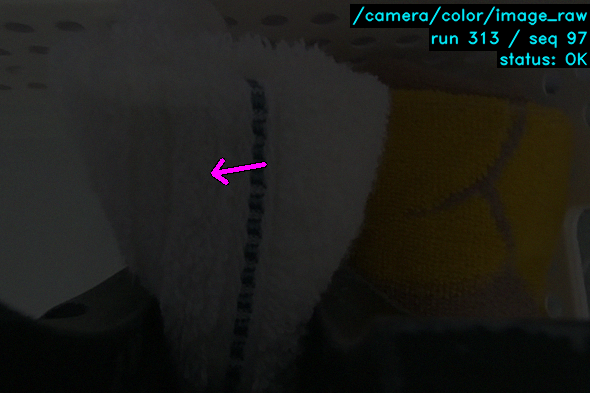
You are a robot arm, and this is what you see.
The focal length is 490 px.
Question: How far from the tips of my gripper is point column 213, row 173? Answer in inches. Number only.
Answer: 2.9

